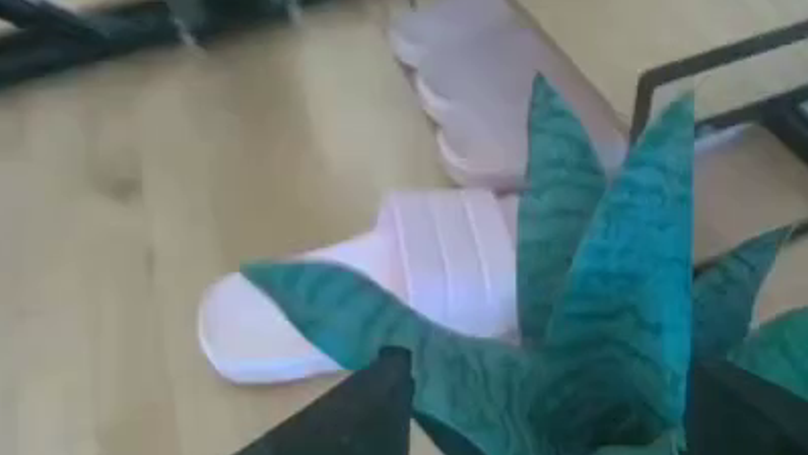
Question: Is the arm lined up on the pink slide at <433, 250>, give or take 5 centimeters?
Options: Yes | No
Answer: No

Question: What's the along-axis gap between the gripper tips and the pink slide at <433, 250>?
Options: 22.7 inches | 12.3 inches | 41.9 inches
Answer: 12.3 inches

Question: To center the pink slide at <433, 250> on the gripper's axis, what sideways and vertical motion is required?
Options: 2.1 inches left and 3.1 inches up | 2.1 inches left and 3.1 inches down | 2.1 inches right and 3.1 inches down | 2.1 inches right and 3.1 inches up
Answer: 2.1 inches left and 3.1 inches down

